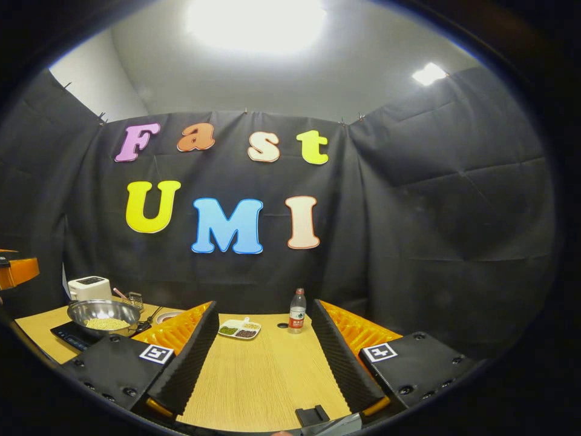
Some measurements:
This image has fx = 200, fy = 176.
Input: What distance separates the red label located at 298,312 from the camera? Answer in cm. Number only.
Output: 66.2
Input: Which has the larger depth value, the spot at 340,168 or the spot at 239,259?
Output: spot at 340,168
Input: Figure out whether the spot at 313,133 or the spot at 210,234 is nearer the camera.
Output: spot at 210,234
Input: Range to the spot at 141,269? Answer in cm. Number only.
Output: 75.4
Input: Find the depth of the spot at 387,215. Answer in cm. Number only.
Output: 86.4
